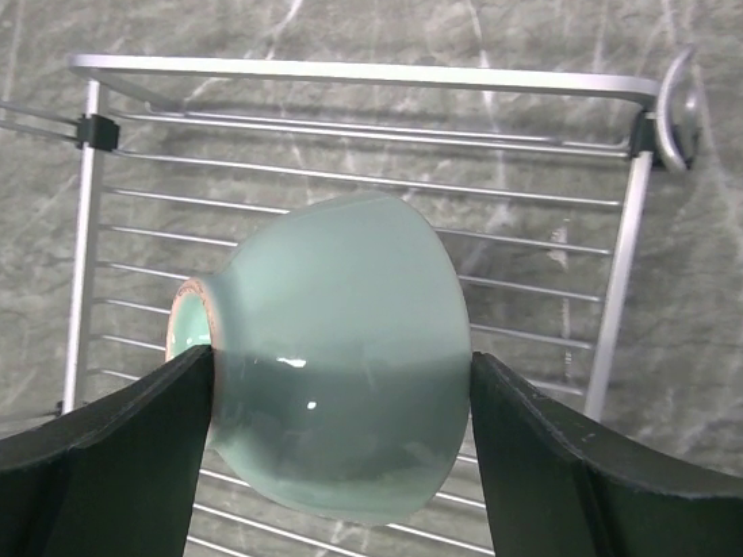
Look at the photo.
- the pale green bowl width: 0.075 m
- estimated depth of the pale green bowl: 0.135 m
